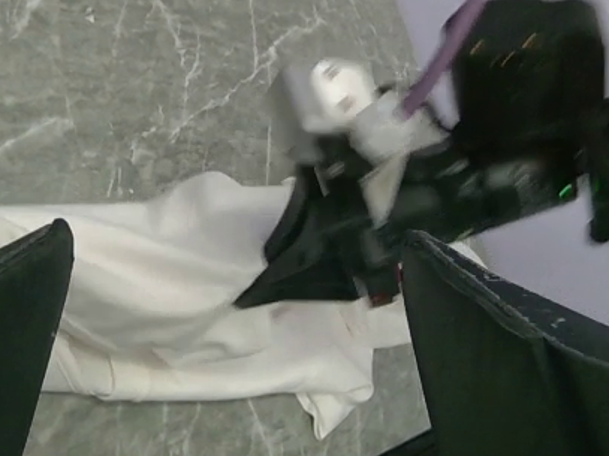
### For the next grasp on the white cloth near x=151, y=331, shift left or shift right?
Left.

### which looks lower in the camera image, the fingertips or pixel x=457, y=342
Pixel x=457, y=342.

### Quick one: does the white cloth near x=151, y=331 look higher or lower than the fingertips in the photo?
Lower.

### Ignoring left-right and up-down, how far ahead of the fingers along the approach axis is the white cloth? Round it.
0.07m.

